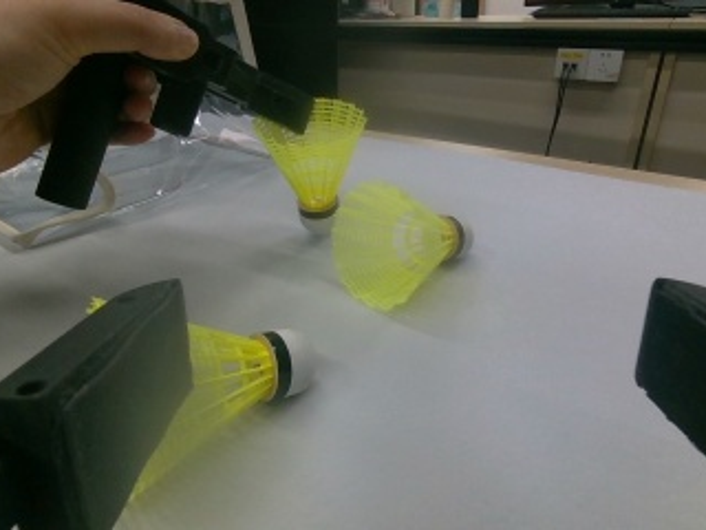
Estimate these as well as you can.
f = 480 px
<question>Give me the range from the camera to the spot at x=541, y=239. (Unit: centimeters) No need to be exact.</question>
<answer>Approximately 30 cm.</answer>
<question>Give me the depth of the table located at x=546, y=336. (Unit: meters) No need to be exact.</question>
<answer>Approximately 0.22 m.</answer>
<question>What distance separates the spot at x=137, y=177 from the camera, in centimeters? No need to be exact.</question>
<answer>Approximately 45 cm.</answer>
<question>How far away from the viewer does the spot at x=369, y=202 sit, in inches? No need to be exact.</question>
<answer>Approximately 10 in.</answer>
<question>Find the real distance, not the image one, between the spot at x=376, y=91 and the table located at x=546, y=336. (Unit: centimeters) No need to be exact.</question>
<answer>Approximately 162 cm.</answer>
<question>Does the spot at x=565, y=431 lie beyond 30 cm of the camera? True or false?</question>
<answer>False.</answer>
